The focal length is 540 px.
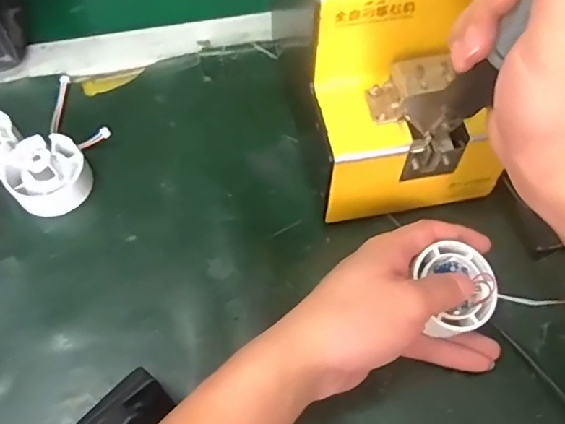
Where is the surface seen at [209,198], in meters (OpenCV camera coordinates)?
(-0.052, -0.008, 0.386)

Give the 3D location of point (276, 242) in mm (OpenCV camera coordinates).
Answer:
(-4, 22, 370)

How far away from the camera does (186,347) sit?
315 mm

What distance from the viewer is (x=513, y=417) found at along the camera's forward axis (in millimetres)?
309

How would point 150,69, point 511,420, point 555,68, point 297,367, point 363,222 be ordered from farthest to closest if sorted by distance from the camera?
point 150,69 → point 363,222 → point 511,420 → point 297,367 → point 555,68

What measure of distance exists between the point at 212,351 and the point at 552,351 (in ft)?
0.709

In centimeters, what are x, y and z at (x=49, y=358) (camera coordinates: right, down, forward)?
(-14.1, 8.9, 32.2)

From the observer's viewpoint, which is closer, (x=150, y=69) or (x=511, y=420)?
(x=511, y=420)

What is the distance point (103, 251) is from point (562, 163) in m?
0.280

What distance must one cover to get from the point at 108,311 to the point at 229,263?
3.22 inches

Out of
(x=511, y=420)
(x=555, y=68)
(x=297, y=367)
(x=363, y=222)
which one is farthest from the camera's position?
(x=363, y=222)

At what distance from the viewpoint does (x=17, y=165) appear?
388mm

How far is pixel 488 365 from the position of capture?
313 millimetres

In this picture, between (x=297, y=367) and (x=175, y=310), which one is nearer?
(x=297, y=367)

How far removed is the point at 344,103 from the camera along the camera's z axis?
1.089ft

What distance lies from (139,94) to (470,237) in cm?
27.4

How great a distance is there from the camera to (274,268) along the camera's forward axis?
0.360 metres

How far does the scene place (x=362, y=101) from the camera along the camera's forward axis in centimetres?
33.2

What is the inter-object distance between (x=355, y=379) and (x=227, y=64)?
11.18 inches

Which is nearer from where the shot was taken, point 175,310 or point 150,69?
point 175,310

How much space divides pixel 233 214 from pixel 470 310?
0.556 ft

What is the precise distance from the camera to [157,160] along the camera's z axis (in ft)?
1.329

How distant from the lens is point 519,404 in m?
0.312
